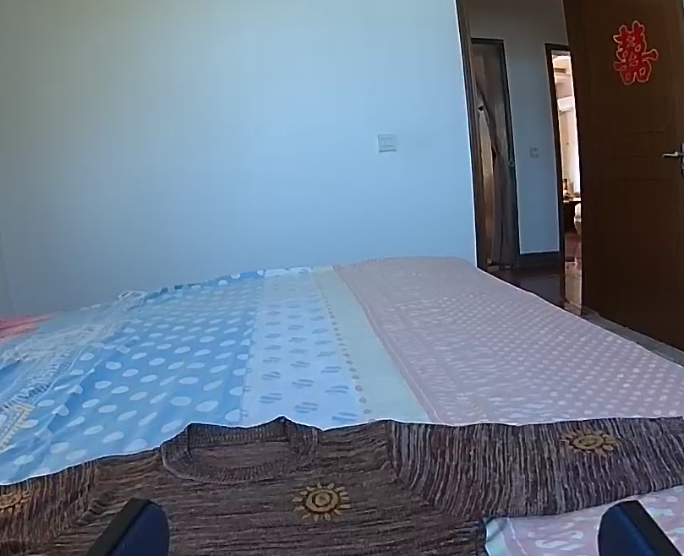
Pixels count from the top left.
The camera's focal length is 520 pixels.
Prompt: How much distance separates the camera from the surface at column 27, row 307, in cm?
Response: about 237.9 centimetres

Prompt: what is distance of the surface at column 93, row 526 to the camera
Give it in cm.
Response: about 41.8 centimetres

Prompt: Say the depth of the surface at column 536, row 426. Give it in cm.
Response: about 51.6 centimetres

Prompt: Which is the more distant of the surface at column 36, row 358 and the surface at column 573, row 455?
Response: the surface at column 36, row 358

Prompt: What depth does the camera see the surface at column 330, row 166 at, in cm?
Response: about 251.3 centimetres

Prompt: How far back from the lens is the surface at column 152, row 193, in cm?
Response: about 241.4 centimetres

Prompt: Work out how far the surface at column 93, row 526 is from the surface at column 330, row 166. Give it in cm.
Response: about 224.2 centimetres

